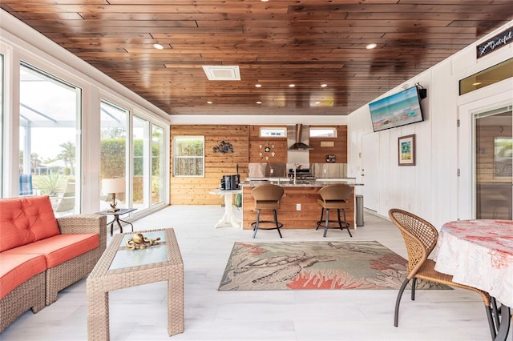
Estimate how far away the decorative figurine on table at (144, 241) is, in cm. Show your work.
Endpoints: (126, 242), (160, 239)
True size ≈ 30.4 cm
Size in the image = √((160 - 126)² + (242 - 239)²) = 34 px
Focal length ≈ 260 px
Depth = focal length · true size / size in the image = 260 · 30.4 / 34 = 232.5 cm
